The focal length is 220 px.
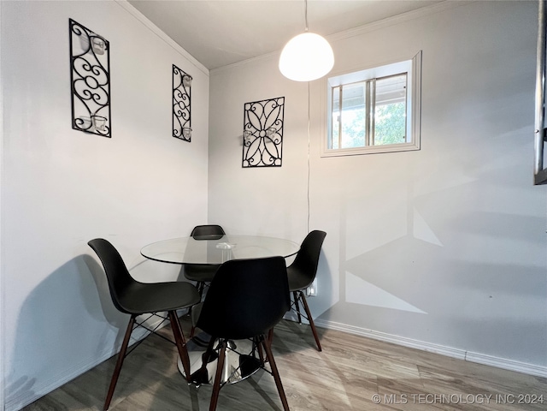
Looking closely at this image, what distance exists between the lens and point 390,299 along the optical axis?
1.93m

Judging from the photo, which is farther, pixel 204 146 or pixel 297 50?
pixel 204 146

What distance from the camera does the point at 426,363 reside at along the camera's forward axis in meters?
1.66

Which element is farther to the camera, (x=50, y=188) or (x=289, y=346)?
(x=289, y=346)

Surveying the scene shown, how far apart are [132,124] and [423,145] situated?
2.42 metres

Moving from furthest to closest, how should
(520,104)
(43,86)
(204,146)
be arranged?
1. (204,146)
2. (520,104)
3. (43,86)

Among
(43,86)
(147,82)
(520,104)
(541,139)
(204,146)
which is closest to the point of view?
(541,139)

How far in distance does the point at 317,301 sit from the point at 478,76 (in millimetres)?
2270

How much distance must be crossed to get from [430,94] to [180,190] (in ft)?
8.02

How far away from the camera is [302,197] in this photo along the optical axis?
2246mm

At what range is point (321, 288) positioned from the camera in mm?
2154

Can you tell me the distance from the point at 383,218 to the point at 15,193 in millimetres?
2505

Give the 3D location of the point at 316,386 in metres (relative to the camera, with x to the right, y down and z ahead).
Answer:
(0.28, 1.17, 1.43)

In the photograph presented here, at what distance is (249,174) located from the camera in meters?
2.50

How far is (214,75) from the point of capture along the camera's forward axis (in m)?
2.70

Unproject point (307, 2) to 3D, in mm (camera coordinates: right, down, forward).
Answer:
(264, -1585, 1729)

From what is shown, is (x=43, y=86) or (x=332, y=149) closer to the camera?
(x=43, y=86)

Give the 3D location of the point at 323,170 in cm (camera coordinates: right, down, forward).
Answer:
(49, -34, 215)

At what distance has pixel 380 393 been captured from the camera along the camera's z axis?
139 cm

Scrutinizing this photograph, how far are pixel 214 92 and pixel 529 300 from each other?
135 inches

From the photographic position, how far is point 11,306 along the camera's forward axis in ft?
4.00

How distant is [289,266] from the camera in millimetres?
2156

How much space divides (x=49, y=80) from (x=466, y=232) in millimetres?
3040
